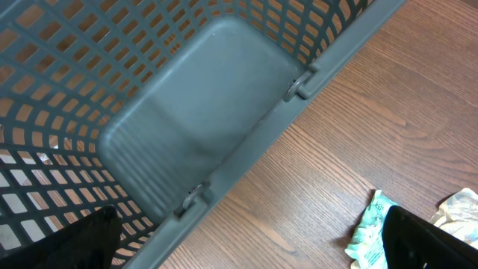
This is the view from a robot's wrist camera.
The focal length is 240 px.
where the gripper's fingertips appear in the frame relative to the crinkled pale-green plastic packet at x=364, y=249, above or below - above
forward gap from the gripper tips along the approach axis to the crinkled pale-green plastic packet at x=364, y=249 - 6.5in
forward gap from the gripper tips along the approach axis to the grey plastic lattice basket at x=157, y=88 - 14.6in
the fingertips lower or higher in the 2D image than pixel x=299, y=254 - higher
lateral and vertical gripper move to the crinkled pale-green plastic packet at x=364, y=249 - 7.0in right / 8.9in down
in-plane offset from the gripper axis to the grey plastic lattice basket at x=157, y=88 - 6.1in left / 1.9in down
